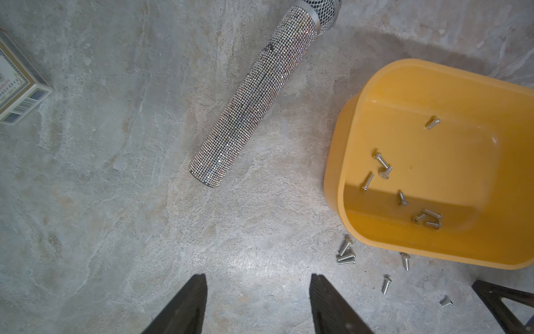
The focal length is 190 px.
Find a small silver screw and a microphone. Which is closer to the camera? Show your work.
Small silver screw: pixel (386, 279), depth: about 25.5 cm
Microphone: pixel (310, 16), depth: about 17.5 cm
Compare the depths: 17.5 < 25.5
Closer to the camera: microphone
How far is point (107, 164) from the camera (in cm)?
21.7
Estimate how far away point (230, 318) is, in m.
0.248
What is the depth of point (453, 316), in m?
0.271
